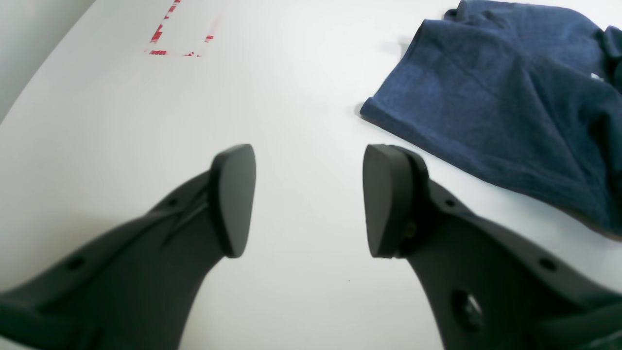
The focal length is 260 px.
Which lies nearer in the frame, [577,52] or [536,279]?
[536,279]

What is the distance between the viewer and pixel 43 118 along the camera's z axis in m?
0.308

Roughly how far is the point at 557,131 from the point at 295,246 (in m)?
0.266

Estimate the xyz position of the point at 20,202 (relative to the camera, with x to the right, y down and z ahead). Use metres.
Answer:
(-0.294, 0.025, 0.256)

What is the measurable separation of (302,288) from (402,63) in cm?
26.7

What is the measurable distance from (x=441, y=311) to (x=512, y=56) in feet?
1.066

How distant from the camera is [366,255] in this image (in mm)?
209

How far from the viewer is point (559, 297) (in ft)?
0.154

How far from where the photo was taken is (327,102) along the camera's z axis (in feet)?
0.957

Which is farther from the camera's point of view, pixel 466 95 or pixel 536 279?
pixel 466 95

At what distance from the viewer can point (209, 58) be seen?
336 millimetres

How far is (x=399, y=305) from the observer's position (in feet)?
0.624

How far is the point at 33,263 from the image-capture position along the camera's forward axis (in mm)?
225

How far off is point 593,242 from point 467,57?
0.212 metres

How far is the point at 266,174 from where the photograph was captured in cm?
25.3

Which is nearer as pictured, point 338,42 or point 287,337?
point 287,337

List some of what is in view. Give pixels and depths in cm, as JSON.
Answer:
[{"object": "t-shirt", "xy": [495, 96], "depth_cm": 27.0}, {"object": "red-and-white marking", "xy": [157, 34], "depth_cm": 36.7}]

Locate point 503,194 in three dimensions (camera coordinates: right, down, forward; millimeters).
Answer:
(164, 15, 230)
